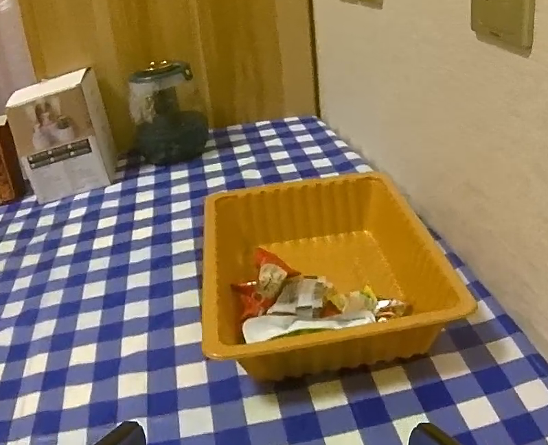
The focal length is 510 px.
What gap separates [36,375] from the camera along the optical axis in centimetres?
45.2

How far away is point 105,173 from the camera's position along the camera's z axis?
0.80m

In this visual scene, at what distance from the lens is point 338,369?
1.372 ft

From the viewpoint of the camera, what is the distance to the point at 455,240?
0.55 metres

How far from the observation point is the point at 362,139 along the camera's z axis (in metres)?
0.79

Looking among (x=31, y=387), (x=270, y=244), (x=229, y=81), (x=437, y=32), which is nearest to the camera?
(x=31, y=387)

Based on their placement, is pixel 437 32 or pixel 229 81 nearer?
pixel 437 32

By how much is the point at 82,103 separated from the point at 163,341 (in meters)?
0.44

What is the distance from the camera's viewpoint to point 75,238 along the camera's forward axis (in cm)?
68.2

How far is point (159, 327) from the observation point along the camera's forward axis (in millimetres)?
495

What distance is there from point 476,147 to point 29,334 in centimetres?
50.4

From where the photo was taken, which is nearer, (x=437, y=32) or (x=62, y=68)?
(x=437, y=32)

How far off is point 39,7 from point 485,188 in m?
0.76

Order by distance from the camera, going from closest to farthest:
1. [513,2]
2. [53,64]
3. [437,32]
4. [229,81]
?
1. [513,2]
2. [437,32]
3. [53,64]
4. [229,81]

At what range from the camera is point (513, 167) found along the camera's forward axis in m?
0.42

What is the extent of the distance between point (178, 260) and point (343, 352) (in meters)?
0.27

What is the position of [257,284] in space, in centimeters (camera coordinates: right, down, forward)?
(-1.5, 5.8, 48.1)

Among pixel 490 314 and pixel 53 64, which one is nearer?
pixel 490 314

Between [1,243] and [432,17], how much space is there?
0.66 meters

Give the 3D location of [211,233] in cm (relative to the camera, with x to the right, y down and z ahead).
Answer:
(-6.3, 1.1, 51.6)

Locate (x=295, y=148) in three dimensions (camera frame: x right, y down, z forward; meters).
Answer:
(0.036, -0.124, 0.852)

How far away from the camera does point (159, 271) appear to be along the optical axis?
0.59 meters

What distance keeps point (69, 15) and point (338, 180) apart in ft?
1.87
